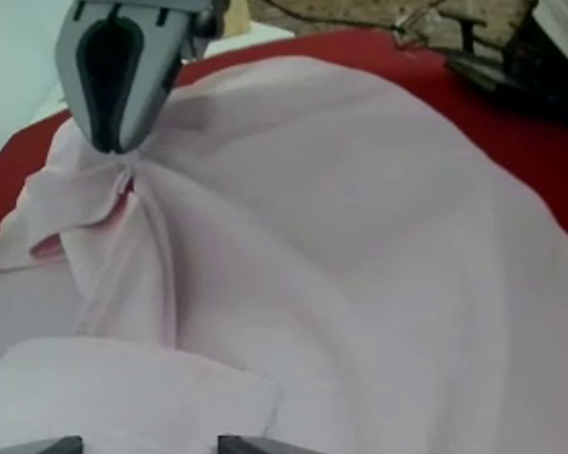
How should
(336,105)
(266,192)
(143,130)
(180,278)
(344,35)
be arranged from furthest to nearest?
(344,35), (336,105), (266,192), (143,130), (180,278)

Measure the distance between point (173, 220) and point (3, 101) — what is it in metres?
0.659

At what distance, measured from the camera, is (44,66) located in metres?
0.769

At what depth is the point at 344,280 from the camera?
16.5cm

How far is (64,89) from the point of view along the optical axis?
18.0cm

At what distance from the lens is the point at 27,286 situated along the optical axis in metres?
0.175

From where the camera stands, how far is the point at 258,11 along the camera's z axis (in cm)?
144.4

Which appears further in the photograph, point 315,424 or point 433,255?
point 433,255

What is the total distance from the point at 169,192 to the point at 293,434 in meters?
0.164

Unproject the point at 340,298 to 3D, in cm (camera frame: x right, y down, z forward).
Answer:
(2.8, 3.4, 15.6)

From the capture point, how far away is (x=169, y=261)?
0.167m

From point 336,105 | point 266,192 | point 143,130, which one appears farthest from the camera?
point 336,105

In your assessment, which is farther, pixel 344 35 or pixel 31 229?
pixel 344 35

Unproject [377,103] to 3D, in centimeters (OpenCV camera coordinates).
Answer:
(9.7, -12.2, 33.1)

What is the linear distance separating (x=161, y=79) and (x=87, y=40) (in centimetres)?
6.3

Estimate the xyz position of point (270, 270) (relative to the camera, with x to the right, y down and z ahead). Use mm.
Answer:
(-7, 23, 173)

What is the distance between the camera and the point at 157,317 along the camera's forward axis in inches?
5.54

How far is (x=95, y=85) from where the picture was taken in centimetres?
18.8

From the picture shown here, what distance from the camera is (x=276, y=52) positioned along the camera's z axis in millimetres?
563

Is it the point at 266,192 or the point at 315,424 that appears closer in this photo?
the point at 315,424

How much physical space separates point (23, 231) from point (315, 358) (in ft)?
0.876

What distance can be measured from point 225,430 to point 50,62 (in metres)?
1.223
